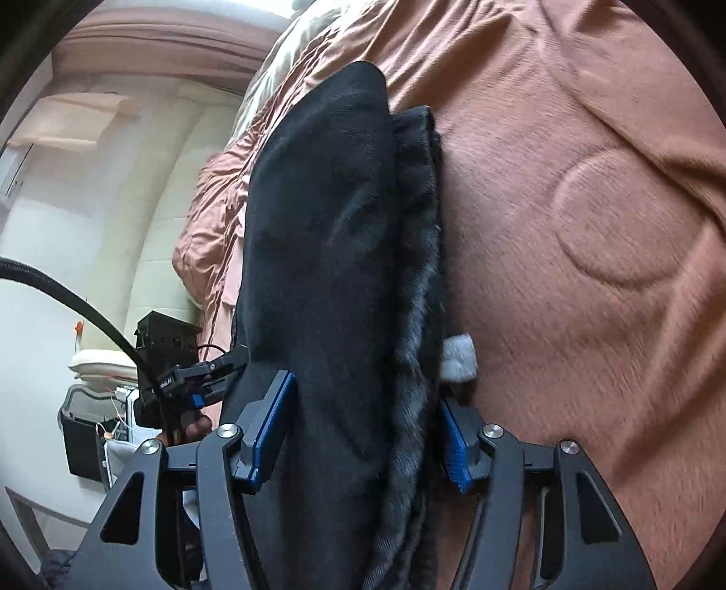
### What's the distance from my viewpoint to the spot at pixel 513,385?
About 9.6 centimeters

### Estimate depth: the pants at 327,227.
About 11.9 centimeters

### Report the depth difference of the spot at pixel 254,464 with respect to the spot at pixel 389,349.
About -3.4 centimeters

